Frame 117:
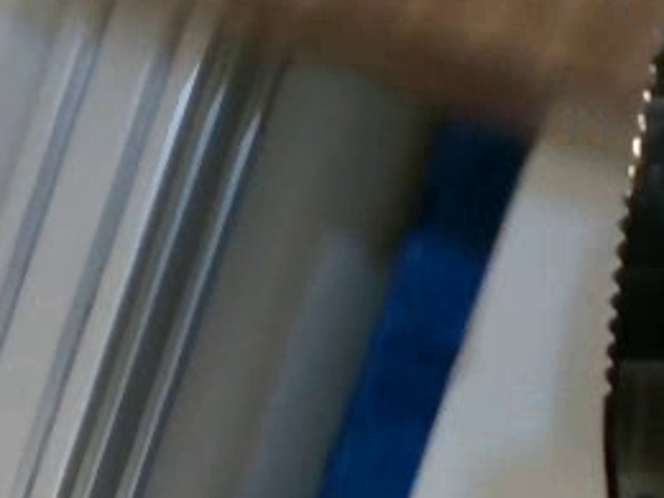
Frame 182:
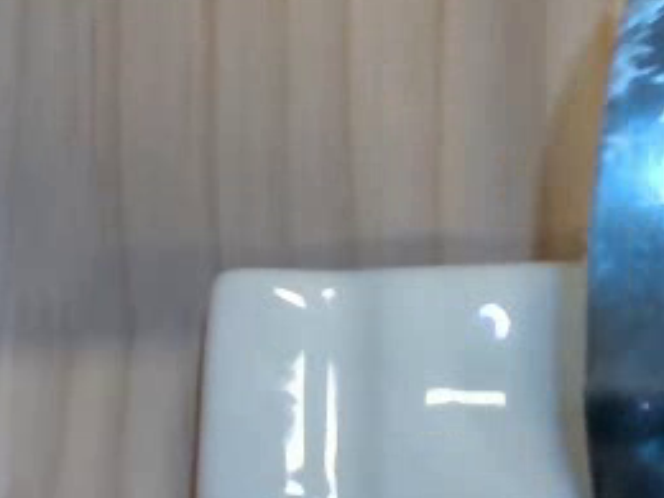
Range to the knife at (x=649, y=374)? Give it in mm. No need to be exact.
about 228 mm
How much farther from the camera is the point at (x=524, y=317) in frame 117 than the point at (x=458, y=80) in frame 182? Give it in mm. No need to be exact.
197 mm
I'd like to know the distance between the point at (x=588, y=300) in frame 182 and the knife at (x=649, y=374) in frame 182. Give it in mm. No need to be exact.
about 15 mm
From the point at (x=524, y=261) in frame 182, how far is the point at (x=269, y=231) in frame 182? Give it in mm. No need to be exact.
about 44 mm
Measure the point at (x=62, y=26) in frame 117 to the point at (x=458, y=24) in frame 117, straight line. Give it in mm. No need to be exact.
about 275 mm
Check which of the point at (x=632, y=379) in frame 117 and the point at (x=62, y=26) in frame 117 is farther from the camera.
the point at (x=62, y=26) in frame 117
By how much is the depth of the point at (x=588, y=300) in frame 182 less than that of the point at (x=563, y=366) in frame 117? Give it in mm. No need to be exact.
224 mm
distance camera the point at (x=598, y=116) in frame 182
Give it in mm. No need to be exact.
about 263 mm
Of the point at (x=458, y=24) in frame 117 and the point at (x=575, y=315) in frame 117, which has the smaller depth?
the point at (x=458, y=24) in frame 117
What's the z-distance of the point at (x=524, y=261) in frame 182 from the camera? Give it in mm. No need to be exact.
about 258 mm
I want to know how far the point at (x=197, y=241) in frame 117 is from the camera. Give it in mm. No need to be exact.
about 548 mm
